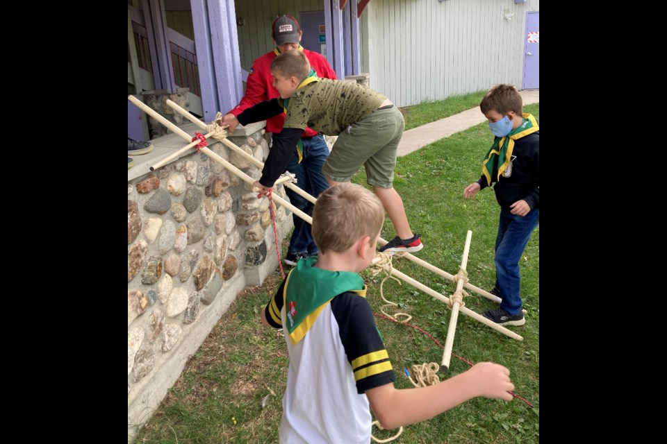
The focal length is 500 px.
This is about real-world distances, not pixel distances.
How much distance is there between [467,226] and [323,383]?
400 cm

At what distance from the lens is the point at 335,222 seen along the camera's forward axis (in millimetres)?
1472

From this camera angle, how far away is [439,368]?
113 inches

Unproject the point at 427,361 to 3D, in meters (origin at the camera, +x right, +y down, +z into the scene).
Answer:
(0.59, 0.88, 3.15)

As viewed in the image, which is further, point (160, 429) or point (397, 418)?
point (160, 429)

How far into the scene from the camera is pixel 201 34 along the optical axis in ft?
11.8

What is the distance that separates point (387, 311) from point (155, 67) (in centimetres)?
427

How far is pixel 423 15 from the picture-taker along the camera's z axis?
1316cm

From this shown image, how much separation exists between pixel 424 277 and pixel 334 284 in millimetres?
2917

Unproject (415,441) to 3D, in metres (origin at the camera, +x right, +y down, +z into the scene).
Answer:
(0.42, 1.12, 2.55)

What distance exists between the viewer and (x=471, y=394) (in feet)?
4.37

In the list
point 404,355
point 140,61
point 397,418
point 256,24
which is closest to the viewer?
point 397,418

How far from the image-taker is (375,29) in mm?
12414

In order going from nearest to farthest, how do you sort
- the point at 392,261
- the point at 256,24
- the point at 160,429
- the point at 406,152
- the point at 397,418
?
the point at 397,418, the point at 160,429, the point at 392,261, the point at 406,152, the point at 256,24

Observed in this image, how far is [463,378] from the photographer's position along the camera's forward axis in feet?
4.42

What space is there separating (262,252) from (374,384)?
9.27ft

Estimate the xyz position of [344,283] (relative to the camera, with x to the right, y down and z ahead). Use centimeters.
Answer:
(3, 17, 142)

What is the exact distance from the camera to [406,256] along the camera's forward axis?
3574mm

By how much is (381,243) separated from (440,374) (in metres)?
1.43

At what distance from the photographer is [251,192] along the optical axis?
3.84 m

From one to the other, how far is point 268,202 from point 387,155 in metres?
1.14

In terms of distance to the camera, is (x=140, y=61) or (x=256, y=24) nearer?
(x=140, y=61)

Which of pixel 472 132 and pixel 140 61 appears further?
pixel 472 132
